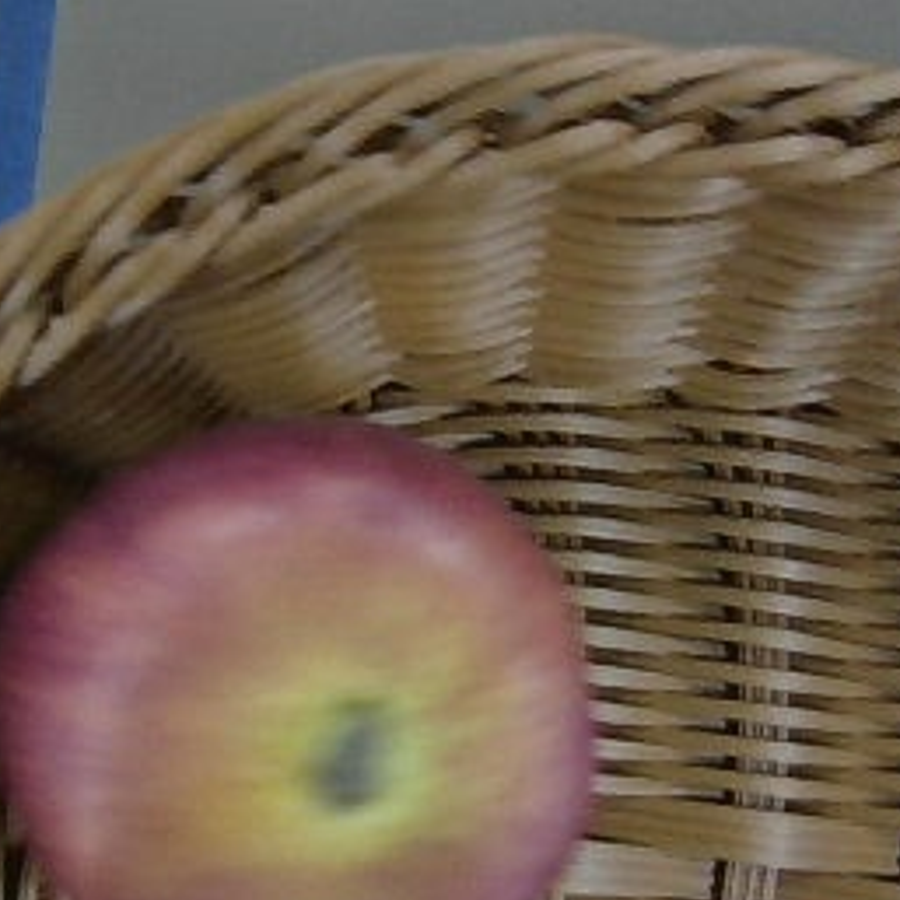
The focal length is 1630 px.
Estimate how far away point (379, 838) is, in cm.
19.2
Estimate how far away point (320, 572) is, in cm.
19.2
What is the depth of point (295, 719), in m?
0.190
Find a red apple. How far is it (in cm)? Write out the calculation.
Position in the image: (281, 674)
Opposite edges: (36, 856), (566, 591)
Span in the image = √((566 - 36)² + (856 - 591)²) = 593 px
Actual span ≈ 7.3 cm
Depth = focal length · actual span / span in the image = 1630 · 7.3 / 593 = 20.1 cm
